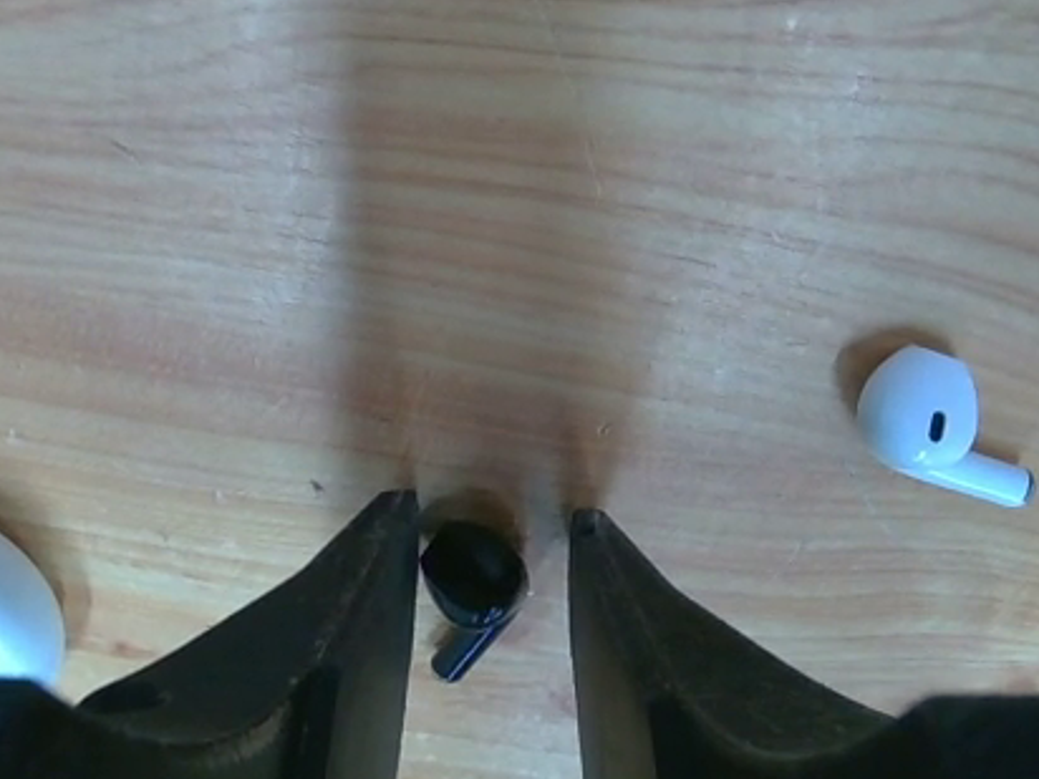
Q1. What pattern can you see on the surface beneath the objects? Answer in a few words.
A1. Streaky wood grain

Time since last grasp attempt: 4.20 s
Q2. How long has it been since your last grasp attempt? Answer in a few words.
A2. 4.20 s

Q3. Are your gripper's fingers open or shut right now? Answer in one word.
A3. Open

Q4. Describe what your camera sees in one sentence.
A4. Two dark gripper fingers are on either side of a small black earbud on a wooden surface, with a white earbud to the right and part of a rounded white object at the left edge.

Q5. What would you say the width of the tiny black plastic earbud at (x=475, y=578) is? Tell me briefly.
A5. The tiny black plastic earbud at (x=475, y=578): about 14 mm.

